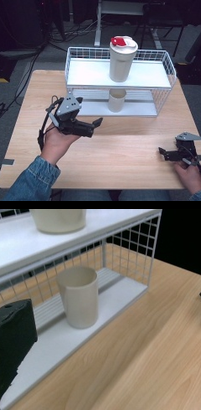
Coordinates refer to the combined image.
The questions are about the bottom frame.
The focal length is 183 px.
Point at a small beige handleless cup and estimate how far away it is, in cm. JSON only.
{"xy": [79, 296], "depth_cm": 30.2}
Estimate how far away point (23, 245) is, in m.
0.211
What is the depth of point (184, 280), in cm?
52.3
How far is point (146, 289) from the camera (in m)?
0.469
